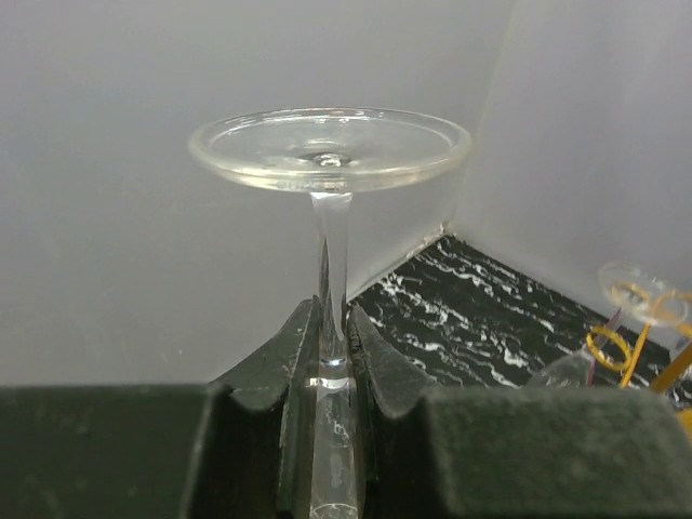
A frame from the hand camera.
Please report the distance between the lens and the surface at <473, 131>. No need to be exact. 0.91 m or so.
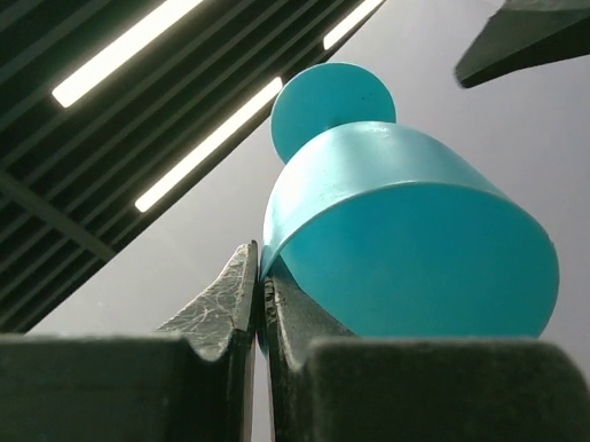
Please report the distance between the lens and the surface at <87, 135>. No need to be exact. 1.91 m or so.
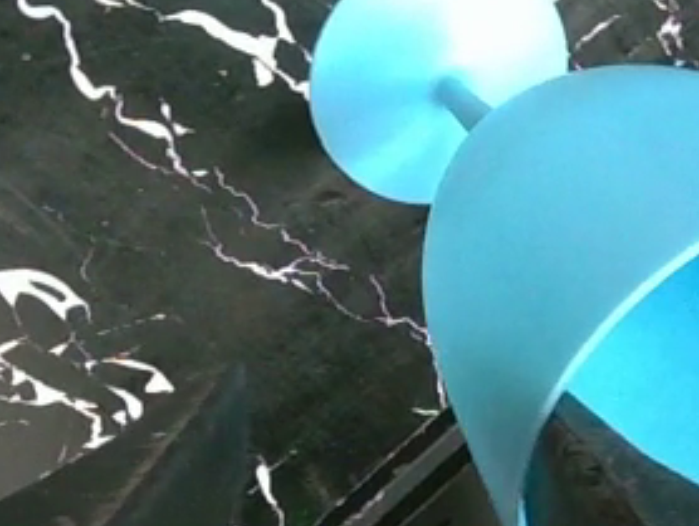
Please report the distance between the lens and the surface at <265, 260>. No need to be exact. 0.29 m or so.
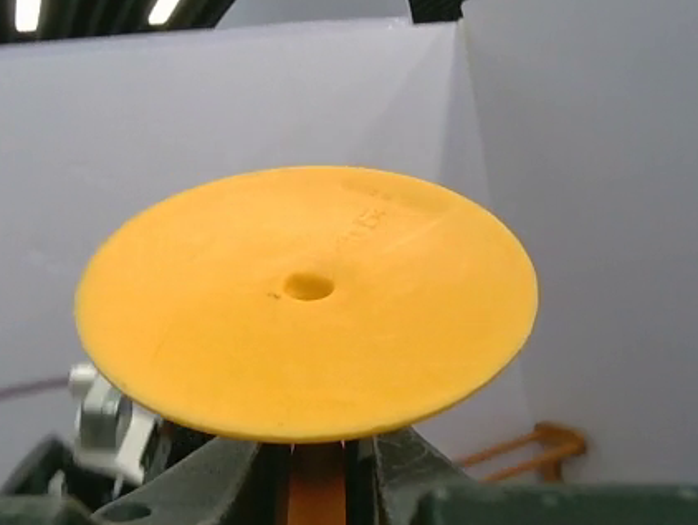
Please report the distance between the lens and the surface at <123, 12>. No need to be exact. 3.40 m or so.
